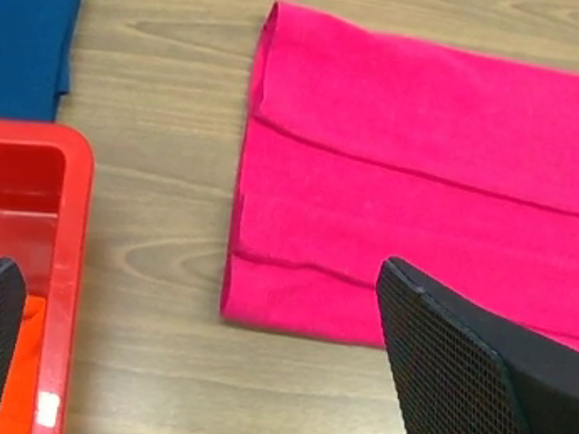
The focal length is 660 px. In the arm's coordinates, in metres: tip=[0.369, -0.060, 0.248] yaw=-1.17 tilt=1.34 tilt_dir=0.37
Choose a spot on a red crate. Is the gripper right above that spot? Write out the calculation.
Red crate: at (2, 185)
Where the gripper would land: (157, 416)
Error right in the image ≈ -0.091 m
Error up in the image ≈ 0.115 m
Image right, in the arm's axes = (cos(yaw), sin(yaw)) = (cos(-1.17), sin(-1.17)) = (0.390, -0.921)
Image up, in the arm's axes = (-sin(yaw), cos(yaw)) = (0.921, 0.390)
Move = error right * image right + error up * image up = -0.091 * (0.390, -0.921) + 0.115 * (0.921, 0.390) = (0.070, 0.129) m
Target = tip + move = (0.369, -0.060) + (0.070, 0.129) = (0.439, 0.069) m
Length of the move = sqrt(0.070^2 + 0.129^2) = 0.147 m
Lined up (within 0.02 m)? 0.147 >= 0.02, so no
